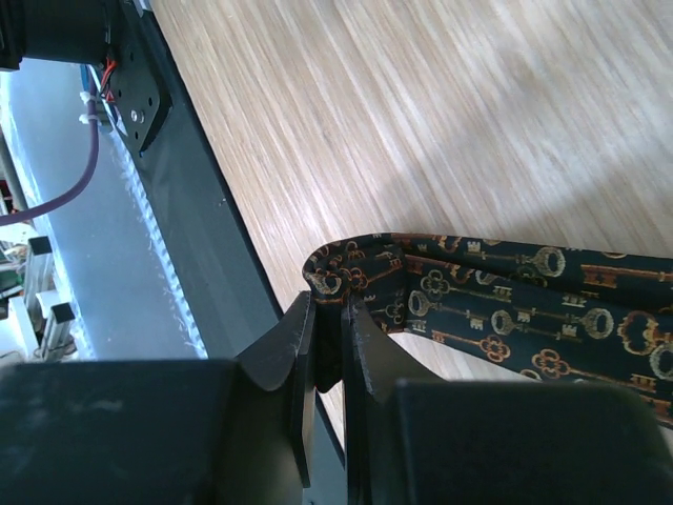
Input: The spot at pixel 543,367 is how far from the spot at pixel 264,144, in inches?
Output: roughly 6.8 in
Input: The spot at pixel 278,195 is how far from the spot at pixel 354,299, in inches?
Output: roughly 4.5 in
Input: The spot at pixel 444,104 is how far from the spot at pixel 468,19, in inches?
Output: roughly 1.1 in
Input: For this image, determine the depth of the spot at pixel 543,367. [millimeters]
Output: Estimated at 132 mm.
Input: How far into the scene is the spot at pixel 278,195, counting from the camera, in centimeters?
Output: Approximately 22.9 cm.
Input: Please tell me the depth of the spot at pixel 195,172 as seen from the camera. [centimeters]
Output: Its depth is about 28.3 cm.
